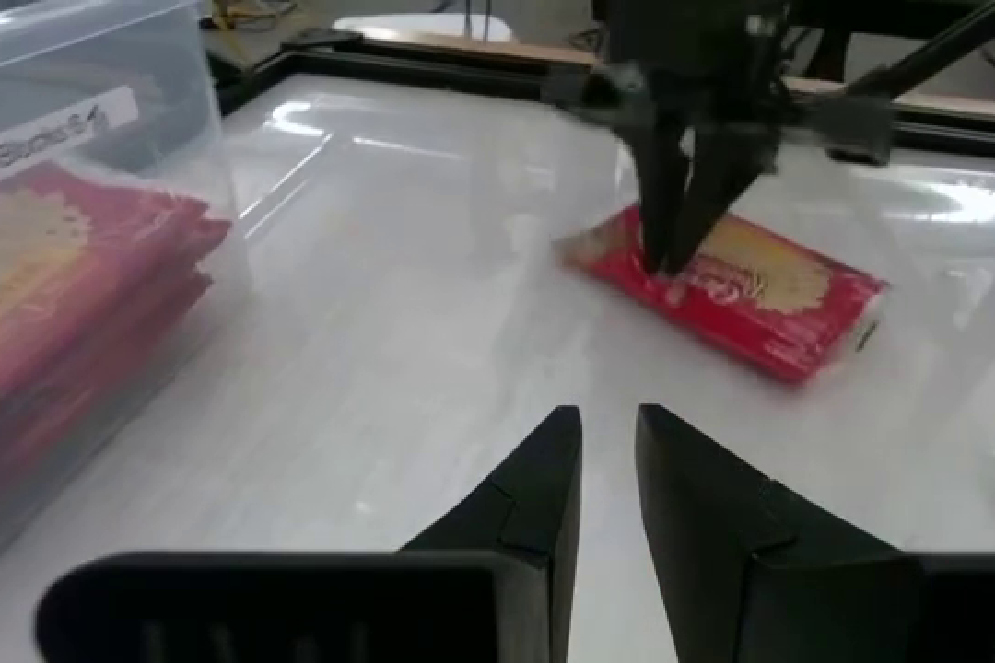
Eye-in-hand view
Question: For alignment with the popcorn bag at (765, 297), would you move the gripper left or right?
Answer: Right

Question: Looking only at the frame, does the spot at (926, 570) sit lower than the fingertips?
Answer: Yes

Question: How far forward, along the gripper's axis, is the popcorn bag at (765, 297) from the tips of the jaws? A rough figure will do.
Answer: About 20 cm

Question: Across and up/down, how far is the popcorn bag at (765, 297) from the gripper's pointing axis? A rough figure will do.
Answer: Right by 10 cm / down by 3 cm

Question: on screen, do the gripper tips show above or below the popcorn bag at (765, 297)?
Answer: Below

